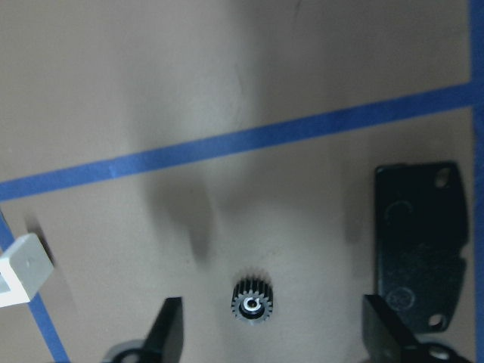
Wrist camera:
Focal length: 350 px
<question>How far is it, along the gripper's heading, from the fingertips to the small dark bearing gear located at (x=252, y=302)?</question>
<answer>about 2.2 centimeters</answer>
